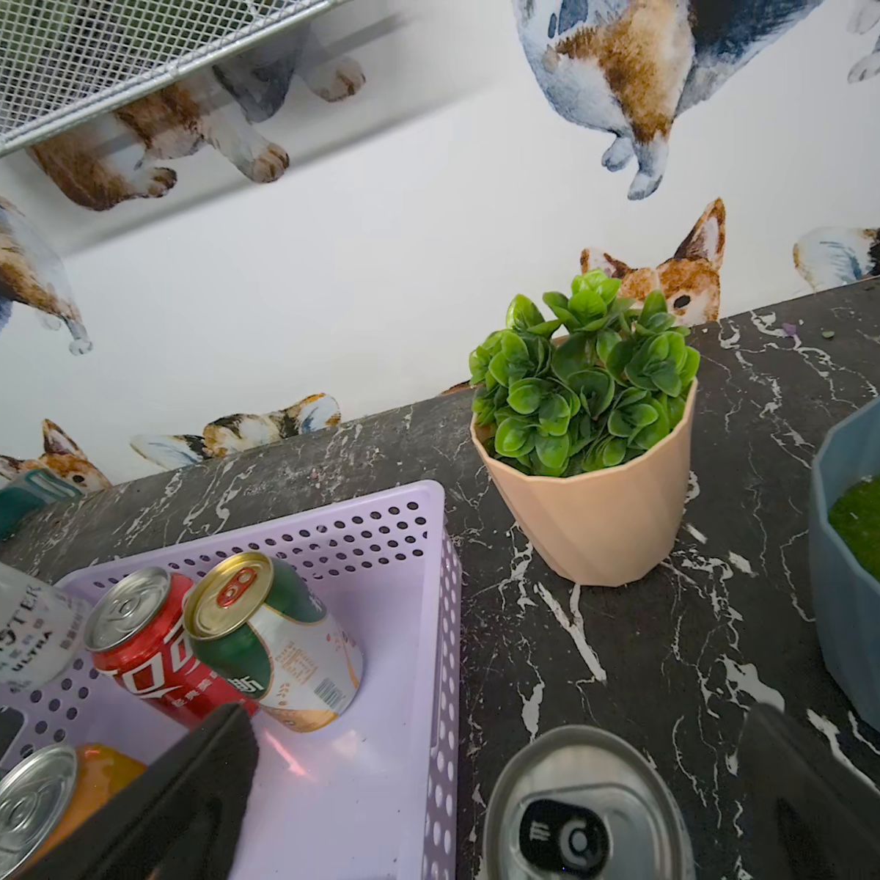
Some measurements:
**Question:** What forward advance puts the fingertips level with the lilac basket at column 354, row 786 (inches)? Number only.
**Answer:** 4.8

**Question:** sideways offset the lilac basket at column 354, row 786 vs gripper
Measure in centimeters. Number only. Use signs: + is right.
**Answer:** -8.9

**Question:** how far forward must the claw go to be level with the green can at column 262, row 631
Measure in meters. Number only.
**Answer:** 0.140

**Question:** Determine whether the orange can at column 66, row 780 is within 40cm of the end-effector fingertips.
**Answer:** yes

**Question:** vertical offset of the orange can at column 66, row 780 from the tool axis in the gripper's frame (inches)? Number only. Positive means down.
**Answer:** 5.8

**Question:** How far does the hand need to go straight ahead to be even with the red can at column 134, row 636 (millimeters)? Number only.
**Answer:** 148

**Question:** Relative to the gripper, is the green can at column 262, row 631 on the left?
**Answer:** yes

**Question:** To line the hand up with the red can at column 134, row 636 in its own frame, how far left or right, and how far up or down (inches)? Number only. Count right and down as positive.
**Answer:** -8.4, 5.3

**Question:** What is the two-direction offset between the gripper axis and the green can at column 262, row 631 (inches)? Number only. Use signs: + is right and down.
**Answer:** -5.2, 4.7

